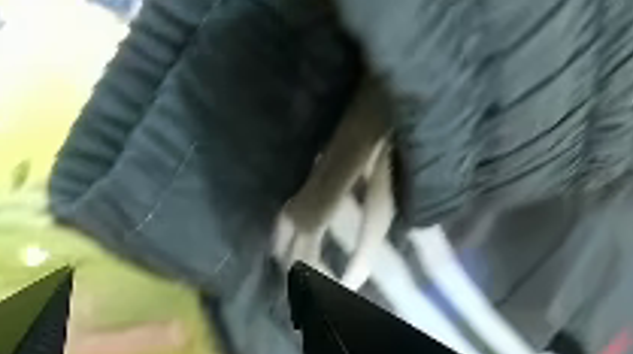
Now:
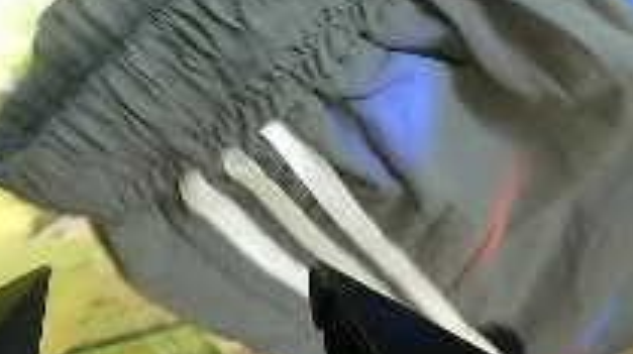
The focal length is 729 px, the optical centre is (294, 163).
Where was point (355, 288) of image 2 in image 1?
on the gripper
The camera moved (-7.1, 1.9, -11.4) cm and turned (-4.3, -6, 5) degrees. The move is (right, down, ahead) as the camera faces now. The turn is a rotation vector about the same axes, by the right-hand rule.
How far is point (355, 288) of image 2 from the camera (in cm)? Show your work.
Match in image 1: it moves with the camera, so can't triangulate
Depth ~ 14.8 cm
